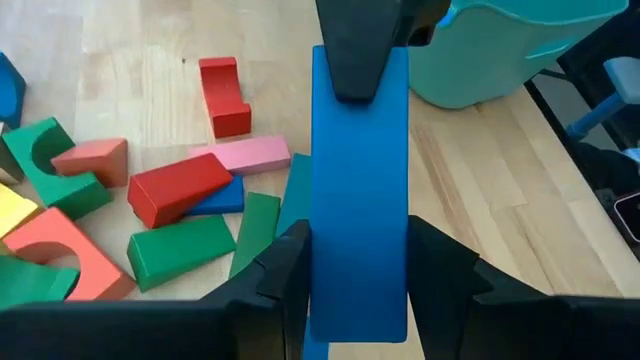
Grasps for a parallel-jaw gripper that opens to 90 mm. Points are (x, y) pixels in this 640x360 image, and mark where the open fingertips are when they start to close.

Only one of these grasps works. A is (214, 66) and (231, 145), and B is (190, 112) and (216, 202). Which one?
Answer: A

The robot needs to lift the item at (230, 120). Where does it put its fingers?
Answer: [[192, 107], [254, 100]]

